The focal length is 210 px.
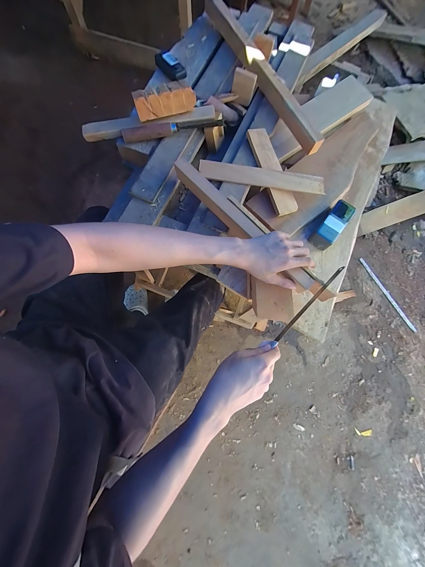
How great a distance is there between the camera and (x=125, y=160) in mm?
624

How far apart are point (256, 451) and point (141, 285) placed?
3.159 ft

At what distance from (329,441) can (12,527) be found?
1.286 meters

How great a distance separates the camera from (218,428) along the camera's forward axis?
1.044ft

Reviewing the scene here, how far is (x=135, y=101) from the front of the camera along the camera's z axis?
49.9cm

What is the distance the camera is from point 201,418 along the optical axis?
31.2 cm

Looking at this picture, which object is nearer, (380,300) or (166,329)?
(166,329)

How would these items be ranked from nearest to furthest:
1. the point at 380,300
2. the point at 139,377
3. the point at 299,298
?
the point at 139,377
the point at 299,298
the point at 380,300

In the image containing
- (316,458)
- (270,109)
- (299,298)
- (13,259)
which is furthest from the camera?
(316,458)

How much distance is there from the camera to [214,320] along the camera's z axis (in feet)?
3.752

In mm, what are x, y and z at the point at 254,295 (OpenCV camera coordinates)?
(97, 29, 501)

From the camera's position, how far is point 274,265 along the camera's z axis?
417mm

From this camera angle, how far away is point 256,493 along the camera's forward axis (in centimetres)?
98.5

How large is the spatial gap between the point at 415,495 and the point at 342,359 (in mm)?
652

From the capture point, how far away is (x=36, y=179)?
1488 millimetres

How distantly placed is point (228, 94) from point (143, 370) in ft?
2.517

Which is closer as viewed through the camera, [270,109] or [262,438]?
[270,109]

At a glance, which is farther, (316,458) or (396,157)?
(396,157)

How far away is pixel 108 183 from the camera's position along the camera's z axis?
52.04 inches

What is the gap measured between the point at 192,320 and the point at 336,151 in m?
0.654

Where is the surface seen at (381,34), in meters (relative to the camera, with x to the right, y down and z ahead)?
(1.191, -1.757, 1.511)

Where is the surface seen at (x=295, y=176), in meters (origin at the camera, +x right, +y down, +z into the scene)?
(0.215, -0.278, 0.558)

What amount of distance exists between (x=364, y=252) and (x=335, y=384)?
0.785 meters
